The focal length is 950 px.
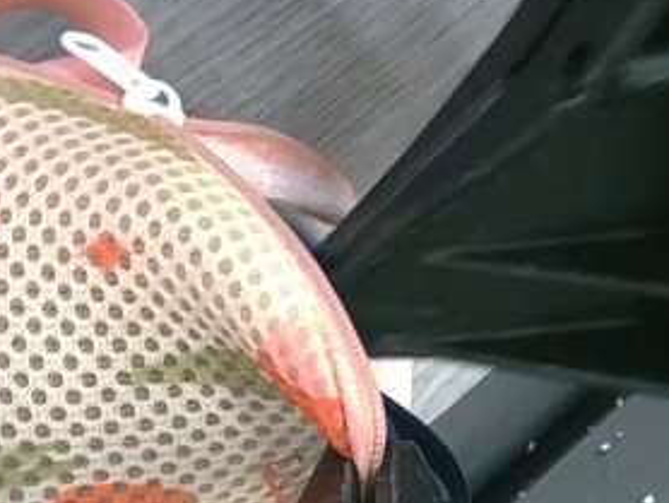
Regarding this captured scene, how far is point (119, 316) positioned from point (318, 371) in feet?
0.108

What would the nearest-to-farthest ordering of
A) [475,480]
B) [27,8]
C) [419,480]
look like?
[419,480] → [27,8] → [475,480]

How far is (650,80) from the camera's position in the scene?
0.414ft

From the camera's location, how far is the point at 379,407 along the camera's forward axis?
0.129m

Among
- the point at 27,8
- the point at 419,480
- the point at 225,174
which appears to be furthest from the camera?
the point at 27,8

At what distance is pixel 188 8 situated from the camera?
256mm

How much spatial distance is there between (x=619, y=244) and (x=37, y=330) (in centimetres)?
9.2

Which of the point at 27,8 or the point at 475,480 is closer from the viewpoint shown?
the point at 27,8

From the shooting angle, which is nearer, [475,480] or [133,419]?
[133,419]

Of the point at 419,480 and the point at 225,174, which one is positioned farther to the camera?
the point at 225,174

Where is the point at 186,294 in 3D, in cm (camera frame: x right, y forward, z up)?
(-2.1, 13.7, -0.6)

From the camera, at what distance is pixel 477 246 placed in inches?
6.25

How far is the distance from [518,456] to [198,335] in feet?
0.635

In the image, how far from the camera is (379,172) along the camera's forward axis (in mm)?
274

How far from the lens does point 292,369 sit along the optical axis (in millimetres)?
130

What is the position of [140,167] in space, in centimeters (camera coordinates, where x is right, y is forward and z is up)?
(-2.8, 14.0, 1.2)

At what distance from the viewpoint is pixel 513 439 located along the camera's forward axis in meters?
0.305

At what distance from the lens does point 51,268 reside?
0.462 ft

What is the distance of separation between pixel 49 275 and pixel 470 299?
71 millimetres

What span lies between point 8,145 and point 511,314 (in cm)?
8.8

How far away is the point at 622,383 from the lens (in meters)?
0.164

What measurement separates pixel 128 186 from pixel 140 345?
0.023 metres

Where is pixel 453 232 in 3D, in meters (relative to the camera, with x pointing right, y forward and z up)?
(0.020, 0.157, 0.003)
